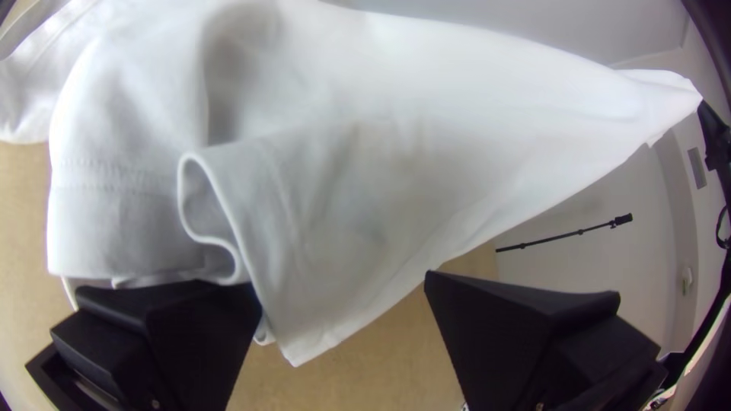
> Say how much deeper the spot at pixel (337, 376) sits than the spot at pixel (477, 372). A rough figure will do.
10 centimeters
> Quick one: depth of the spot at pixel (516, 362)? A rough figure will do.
5 centimeters
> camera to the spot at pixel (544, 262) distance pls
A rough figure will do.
128 centimeters
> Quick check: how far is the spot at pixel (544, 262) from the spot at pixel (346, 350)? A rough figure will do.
167 centimeters
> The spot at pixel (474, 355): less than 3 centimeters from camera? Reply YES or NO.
NO
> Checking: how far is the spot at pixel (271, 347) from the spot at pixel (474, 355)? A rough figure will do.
11 centimeters
